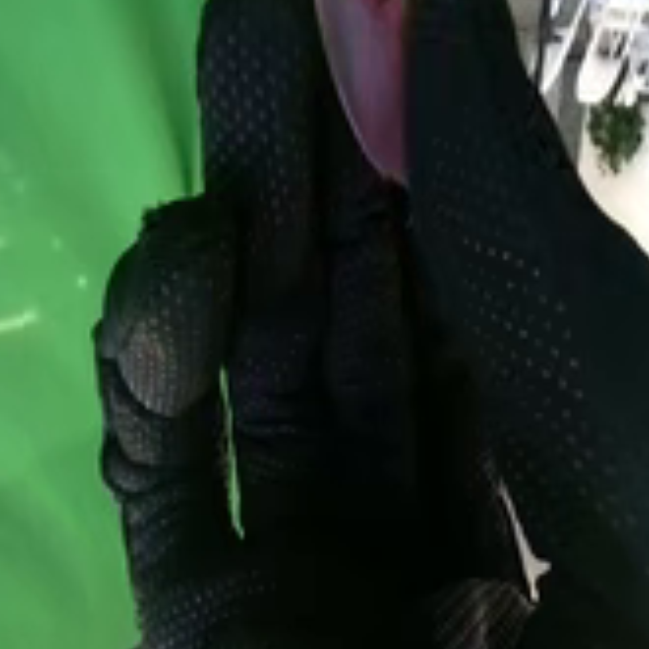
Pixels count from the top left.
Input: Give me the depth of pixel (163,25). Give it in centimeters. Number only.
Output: 116.2
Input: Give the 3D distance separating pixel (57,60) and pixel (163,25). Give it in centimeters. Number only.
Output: 25.9
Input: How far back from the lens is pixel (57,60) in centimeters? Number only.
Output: 99.8
